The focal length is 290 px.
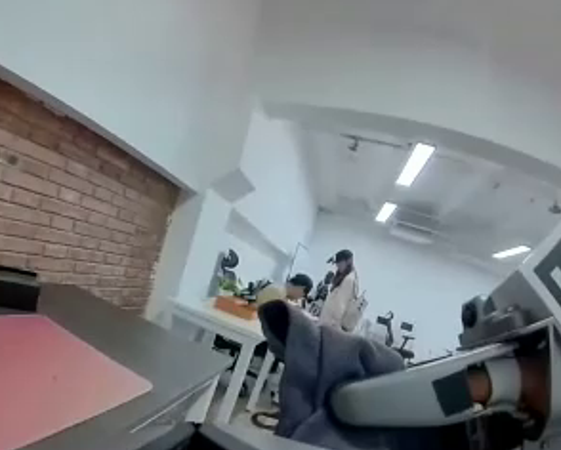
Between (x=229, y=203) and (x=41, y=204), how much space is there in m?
1.346

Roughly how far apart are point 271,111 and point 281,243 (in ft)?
7.561

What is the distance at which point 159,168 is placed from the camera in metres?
1.354

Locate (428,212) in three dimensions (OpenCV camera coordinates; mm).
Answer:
(2907, -307, 5797)

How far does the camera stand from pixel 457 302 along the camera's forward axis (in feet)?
19.519

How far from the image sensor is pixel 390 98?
1.715 metres

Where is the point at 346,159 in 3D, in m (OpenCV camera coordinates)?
(1.017, -1.010, 4.638)

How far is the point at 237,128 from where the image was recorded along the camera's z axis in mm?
1763

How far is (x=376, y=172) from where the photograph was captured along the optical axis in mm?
4756

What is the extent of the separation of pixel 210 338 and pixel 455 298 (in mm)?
5768

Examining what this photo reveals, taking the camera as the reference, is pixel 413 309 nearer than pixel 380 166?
No

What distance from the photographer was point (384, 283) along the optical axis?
633.6 centimetres

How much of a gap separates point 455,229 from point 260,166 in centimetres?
542.2

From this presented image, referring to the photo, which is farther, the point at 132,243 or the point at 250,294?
the point at 250,294

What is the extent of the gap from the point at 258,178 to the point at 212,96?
64.6 centimetres

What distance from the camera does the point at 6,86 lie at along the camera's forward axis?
24.77 inches

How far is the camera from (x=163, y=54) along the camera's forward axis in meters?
1.177

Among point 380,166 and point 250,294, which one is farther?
point 380,166

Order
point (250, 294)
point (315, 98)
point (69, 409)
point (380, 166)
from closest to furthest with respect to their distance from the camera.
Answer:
point (69, 409)
point (315, 98)
point (250, 294)
point (380, 166)

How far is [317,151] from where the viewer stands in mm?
4646

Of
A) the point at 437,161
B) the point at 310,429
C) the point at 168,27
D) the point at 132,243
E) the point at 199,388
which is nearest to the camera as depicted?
the point at 310,429

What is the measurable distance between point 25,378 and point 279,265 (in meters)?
4.588

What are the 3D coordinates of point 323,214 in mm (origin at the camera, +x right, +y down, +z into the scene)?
(979, -245, 6867)
